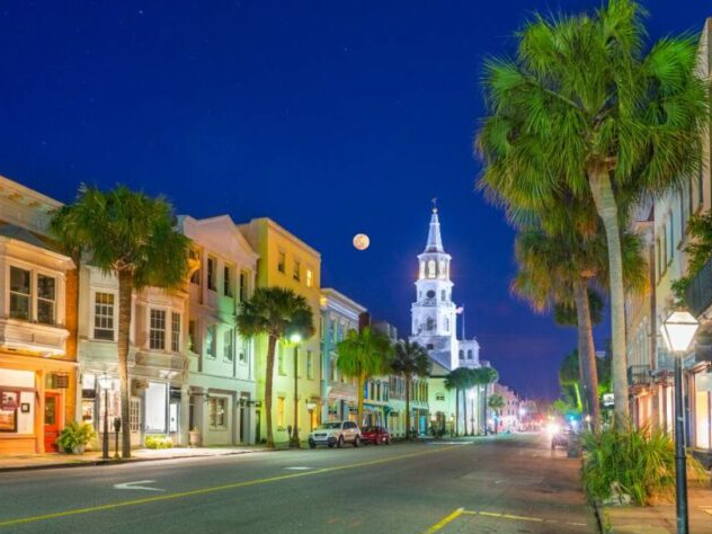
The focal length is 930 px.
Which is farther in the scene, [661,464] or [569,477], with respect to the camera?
[569,477]

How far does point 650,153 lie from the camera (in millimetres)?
17853

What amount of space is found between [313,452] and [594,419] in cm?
1417

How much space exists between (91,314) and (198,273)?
9.88m

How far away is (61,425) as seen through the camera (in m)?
35.8

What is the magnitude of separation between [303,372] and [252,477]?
40.7 metres

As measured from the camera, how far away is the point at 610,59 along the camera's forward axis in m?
17.2

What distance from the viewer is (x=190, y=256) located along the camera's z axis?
44173 mm

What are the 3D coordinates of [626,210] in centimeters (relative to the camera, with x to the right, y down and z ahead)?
(585, -123, 1996)

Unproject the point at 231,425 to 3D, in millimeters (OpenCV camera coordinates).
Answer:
(-6680, 8505, 50442)

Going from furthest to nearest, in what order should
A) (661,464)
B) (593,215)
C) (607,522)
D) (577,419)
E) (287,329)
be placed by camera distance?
1. (577,419)
2. (287,329)
3. (593,215)
4. (661,464)
5. (607,522)

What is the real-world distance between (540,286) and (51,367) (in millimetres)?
18340

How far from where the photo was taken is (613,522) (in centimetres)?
1363

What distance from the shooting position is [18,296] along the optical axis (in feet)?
108

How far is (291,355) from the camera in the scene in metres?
58.8

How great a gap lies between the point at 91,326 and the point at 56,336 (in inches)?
119

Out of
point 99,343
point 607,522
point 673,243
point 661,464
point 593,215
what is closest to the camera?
point 607,522

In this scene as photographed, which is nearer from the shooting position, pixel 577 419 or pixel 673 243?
pixel 673 243

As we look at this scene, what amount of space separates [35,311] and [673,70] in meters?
24.3

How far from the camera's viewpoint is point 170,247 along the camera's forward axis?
34.3 meters

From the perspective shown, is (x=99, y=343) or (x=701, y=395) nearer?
(x=701, y=395)

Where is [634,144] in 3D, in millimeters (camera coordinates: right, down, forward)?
(5104, -2238, 16920)

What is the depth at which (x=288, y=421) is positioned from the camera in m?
59.3
